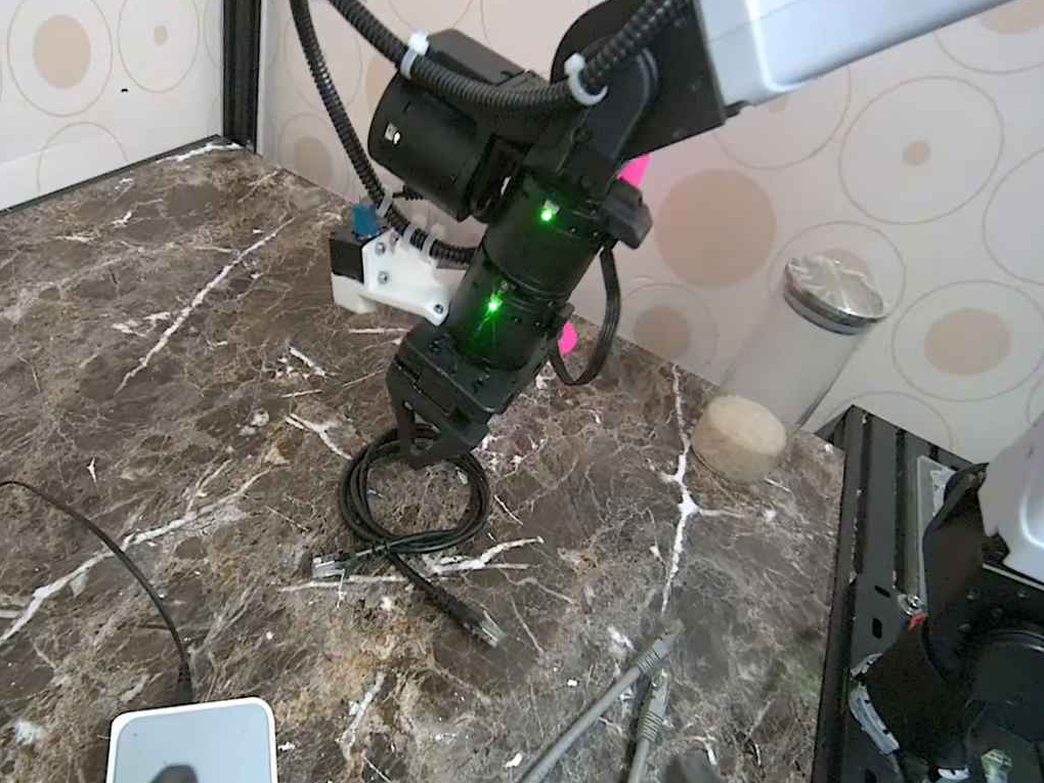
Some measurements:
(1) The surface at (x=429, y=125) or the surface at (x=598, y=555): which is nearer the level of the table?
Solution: It's the surface at (x=598, y=555).
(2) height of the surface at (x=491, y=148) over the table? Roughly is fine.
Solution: Its height is 22 centimeters.
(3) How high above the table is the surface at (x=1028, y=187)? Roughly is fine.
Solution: Its height is 21 centimeters.
